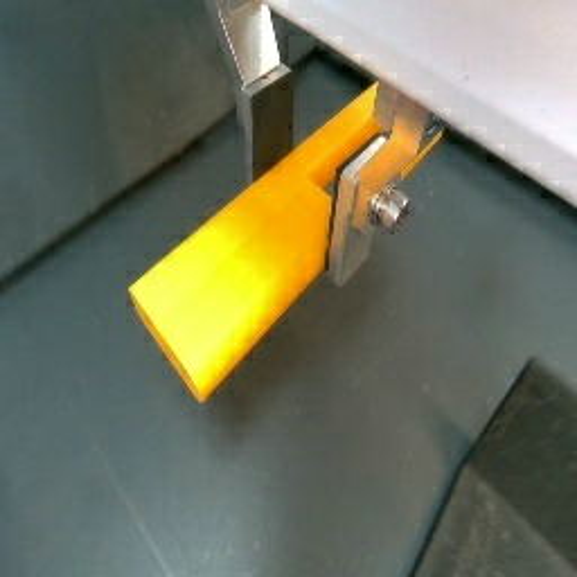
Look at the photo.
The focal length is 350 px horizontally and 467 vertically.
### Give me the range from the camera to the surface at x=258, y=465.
5.8 in

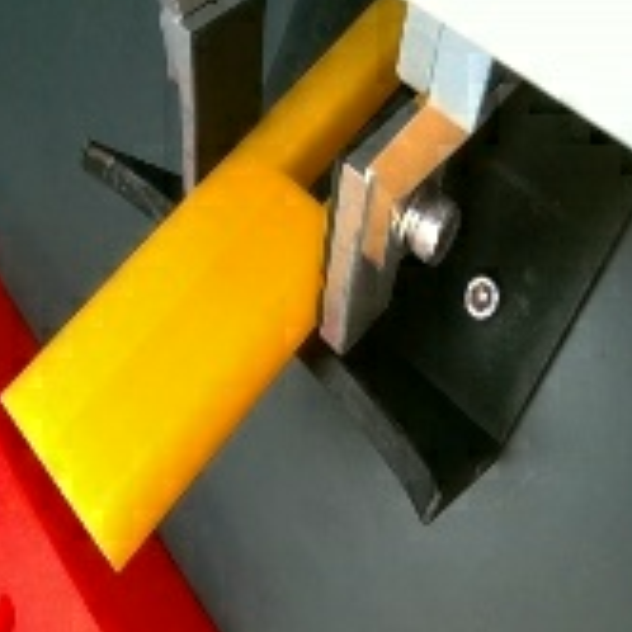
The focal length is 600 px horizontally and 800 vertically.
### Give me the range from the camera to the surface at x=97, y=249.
10.4 in

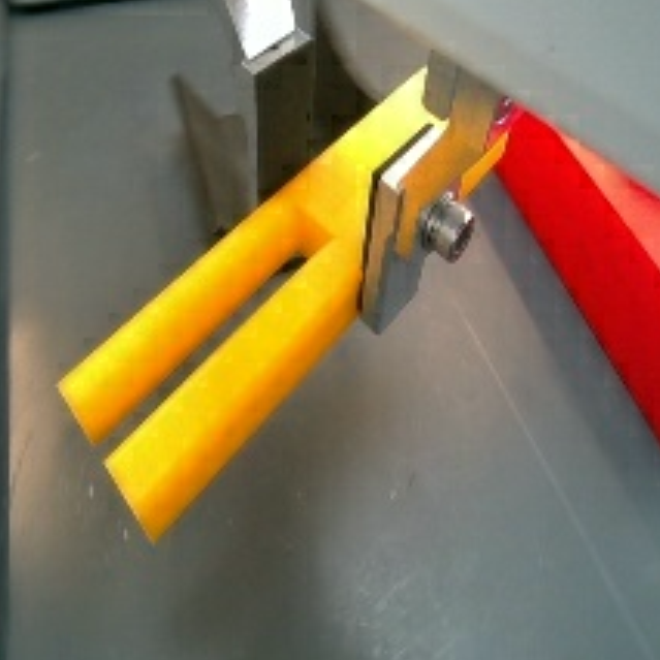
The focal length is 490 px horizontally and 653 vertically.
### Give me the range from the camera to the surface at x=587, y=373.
10.8 in

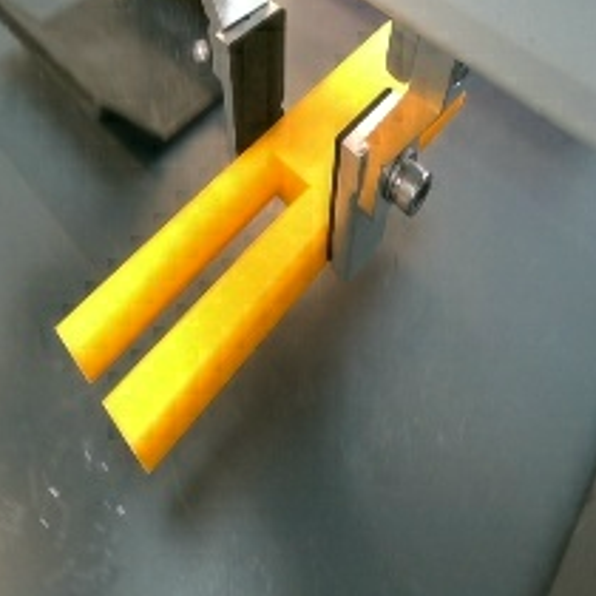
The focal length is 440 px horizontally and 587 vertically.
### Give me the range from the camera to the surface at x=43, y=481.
5.9 in

